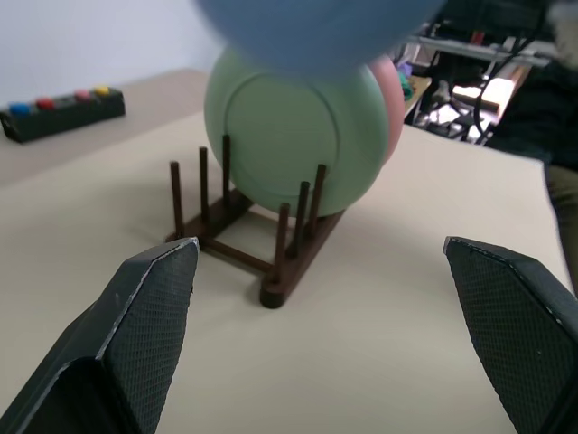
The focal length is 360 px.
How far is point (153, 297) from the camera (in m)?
0.073
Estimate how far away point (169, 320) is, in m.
0.080
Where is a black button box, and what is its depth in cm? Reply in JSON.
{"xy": [62, 110], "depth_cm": 51.3}
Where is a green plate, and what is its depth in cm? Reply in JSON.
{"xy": [293, 132], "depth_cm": 32.7}
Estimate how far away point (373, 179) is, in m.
0.340
